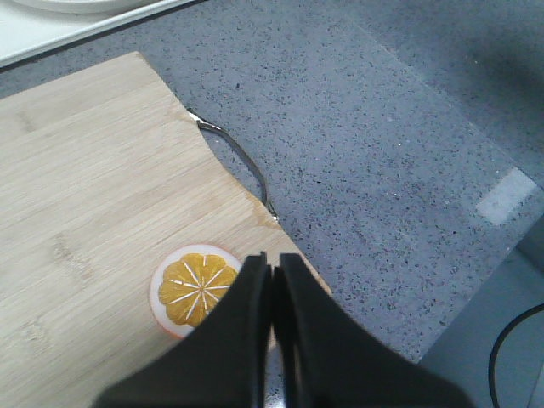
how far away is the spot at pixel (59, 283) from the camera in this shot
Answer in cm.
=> about 23.8 centimetres
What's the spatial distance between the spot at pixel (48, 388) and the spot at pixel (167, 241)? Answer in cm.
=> about 9.6 centimetres
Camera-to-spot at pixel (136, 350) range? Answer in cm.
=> about 22.9 centimetres
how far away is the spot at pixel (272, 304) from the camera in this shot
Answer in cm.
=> about 11.8 centimetres
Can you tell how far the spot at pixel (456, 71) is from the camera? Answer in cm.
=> about 41.7 centimetres
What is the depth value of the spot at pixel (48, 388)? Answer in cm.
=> about 21.3 centimetres
